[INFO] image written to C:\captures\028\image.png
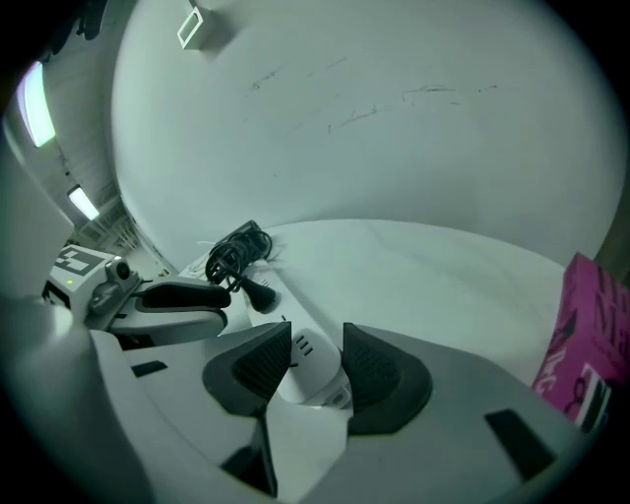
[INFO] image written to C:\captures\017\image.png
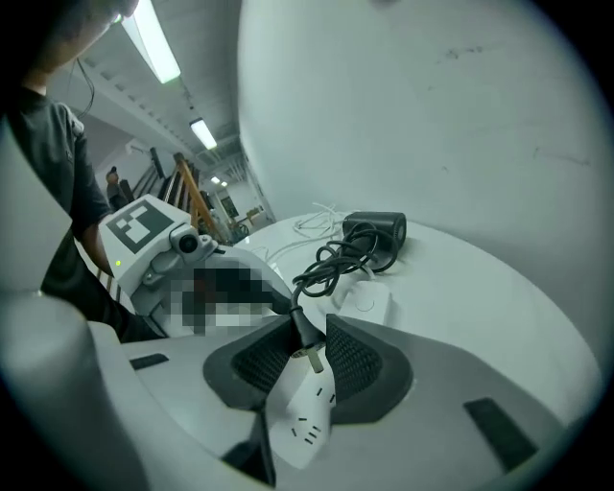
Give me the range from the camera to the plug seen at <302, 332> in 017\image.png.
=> 9.5 centimeters
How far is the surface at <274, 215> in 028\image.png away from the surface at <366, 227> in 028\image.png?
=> 26.4 centimeters
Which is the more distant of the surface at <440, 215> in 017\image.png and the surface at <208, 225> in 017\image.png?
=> the surface at <208, 225> in 017\image.png
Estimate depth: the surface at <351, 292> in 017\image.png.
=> 17.9 centimeters
